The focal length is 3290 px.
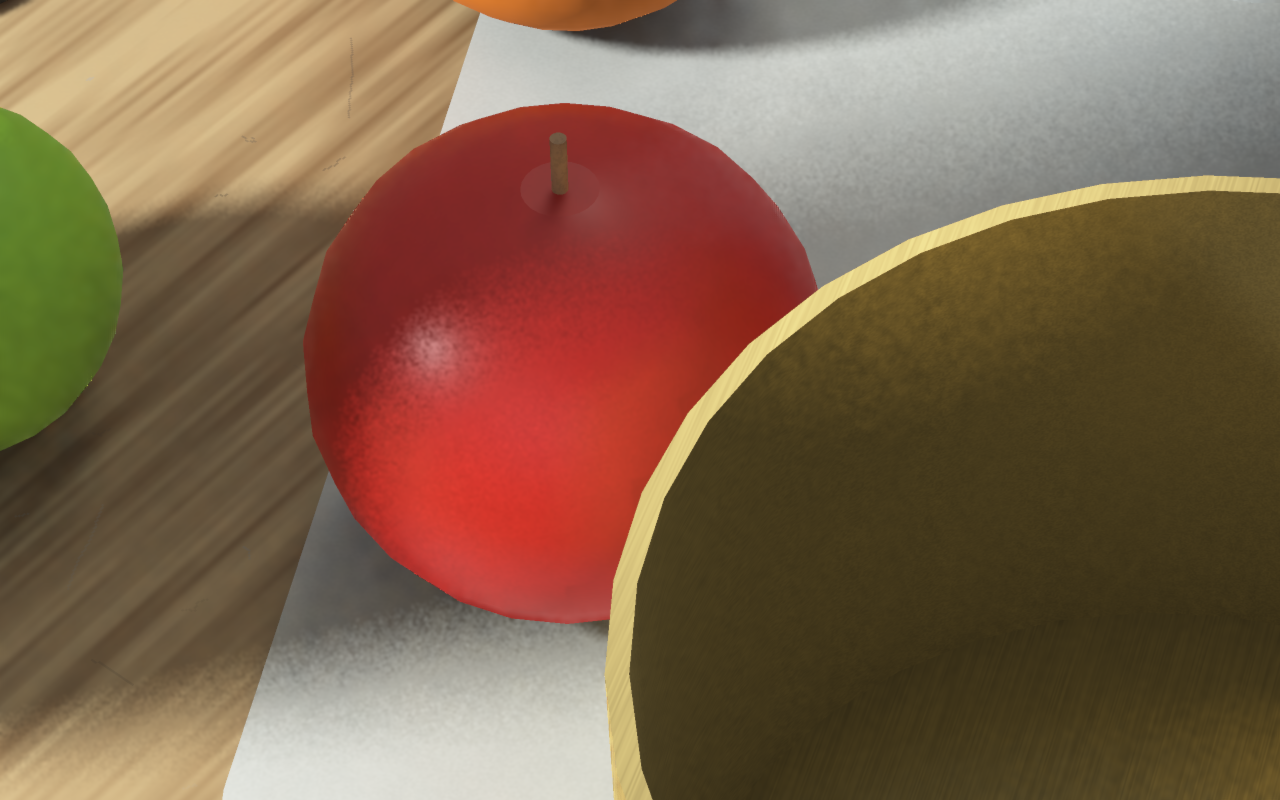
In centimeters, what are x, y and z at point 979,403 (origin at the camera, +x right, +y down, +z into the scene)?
(4.9, 0.1, 47.8)

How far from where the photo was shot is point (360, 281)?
490mm

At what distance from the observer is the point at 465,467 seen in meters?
0.480

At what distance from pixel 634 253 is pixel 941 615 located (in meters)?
0.079

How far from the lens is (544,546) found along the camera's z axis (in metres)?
0.484

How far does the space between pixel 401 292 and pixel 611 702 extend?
0.104m

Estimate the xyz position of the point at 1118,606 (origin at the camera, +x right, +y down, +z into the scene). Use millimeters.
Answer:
(76, 33, 521)

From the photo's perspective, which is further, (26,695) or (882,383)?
(26,695)

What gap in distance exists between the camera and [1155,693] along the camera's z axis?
1.680 feet

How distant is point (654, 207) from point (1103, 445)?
76 millimetres

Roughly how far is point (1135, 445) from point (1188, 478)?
1.2 centimetres

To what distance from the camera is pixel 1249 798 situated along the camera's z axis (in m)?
0.499

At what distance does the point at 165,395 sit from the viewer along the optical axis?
22.14 inches

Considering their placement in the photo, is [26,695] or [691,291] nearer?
[691,291]

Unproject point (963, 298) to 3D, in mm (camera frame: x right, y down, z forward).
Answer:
(45, -14, 460)

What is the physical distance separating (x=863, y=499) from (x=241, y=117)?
0.594ft

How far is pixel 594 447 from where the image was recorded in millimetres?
476

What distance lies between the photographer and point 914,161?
598 millimetres

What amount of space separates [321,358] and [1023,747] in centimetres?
12.3

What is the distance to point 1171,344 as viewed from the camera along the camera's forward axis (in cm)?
47.9
